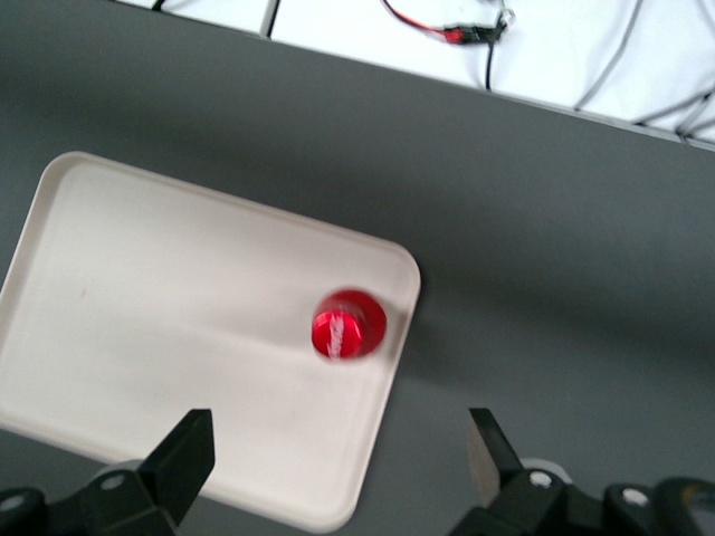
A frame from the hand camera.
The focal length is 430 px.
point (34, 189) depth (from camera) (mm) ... 425
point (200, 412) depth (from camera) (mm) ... 132
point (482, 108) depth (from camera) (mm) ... 418
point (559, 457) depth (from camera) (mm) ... 394
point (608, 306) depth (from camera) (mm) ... 403
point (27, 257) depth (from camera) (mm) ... 420
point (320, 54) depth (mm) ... 426
